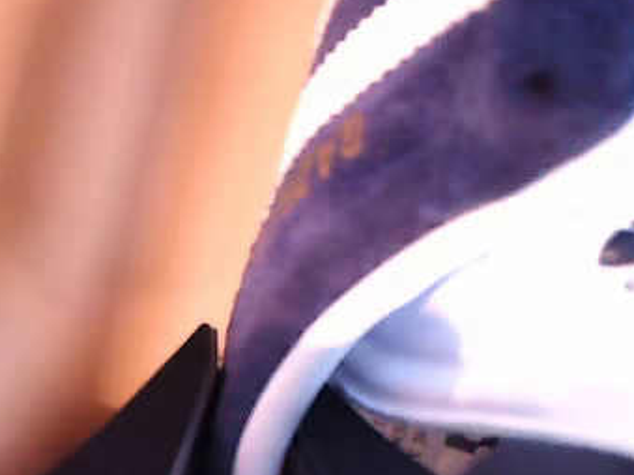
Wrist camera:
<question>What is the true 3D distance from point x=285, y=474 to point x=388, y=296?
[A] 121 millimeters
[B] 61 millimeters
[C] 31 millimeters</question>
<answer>C</answer>
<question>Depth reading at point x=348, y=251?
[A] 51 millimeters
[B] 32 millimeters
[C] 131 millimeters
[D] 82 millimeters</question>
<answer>D</answer>
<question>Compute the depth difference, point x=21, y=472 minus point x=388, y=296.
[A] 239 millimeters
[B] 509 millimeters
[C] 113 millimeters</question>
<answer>A</answer>
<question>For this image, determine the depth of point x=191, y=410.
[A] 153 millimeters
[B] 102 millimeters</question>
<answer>B</answer>
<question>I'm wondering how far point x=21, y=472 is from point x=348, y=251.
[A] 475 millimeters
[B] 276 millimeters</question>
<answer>B</answer>
